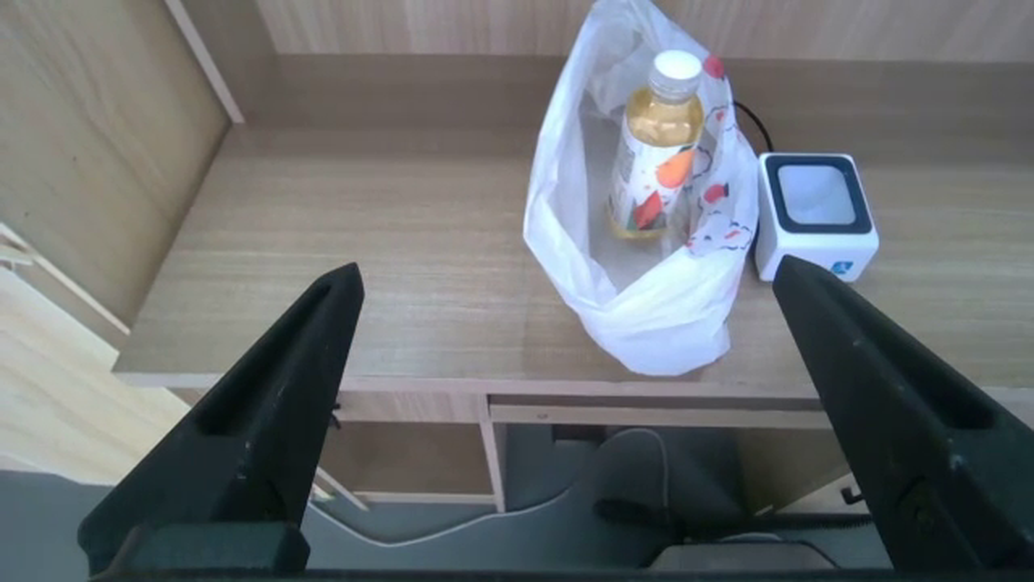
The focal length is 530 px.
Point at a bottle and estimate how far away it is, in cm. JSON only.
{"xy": [663, 123], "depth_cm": 42.1}
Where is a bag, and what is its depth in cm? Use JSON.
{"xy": [651, 293], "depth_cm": 38.3}
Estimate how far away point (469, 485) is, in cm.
98.0
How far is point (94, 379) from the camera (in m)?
0.56
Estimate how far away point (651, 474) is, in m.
1.10
